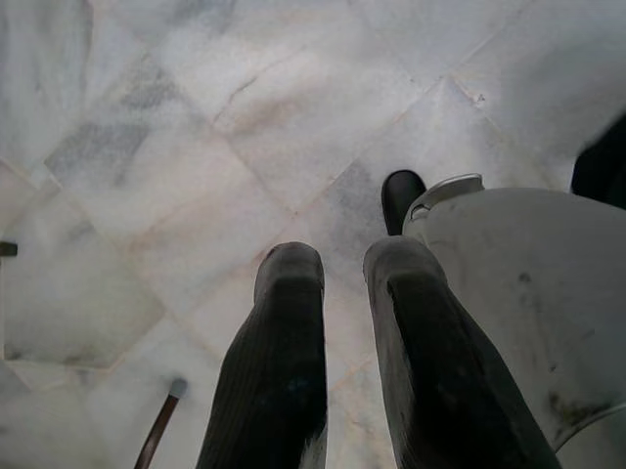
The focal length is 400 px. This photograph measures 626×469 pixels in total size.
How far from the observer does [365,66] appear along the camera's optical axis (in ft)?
1.915

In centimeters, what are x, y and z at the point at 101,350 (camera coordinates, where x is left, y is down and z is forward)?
(37.9, 20.3, 69.5)

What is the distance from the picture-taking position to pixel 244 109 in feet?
1.999

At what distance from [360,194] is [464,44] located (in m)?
0.261

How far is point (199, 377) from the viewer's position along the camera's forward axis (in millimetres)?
677

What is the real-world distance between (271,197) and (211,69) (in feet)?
0.708

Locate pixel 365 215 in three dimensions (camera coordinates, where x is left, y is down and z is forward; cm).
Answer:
(-7.4, -3.0, 61.2)

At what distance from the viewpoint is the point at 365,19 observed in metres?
0.574

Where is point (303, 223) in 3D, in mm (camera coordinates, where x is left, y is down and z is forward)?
(21, -18, 623)

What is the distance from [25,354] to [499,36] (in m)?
0.950

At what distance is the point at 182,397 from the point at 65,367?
0.228 meters

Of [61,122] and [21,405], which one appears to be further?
[21,405]

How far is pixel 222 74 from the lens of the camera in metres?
0.605

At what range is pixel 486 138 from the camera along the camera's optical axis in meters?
0.580

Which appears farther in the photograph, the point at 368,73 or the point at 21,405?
the point at 21,405

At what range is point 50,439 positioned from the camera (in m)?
0.759

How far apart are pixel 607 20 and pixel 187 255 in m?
0.704

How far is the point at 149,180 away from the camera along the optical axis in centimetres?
64.2

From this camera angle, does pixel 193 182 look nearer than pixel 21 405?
Yes

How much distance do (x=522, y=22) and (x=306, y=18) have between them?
1.007 feet

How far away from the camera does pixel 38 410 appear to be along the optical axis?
748mm
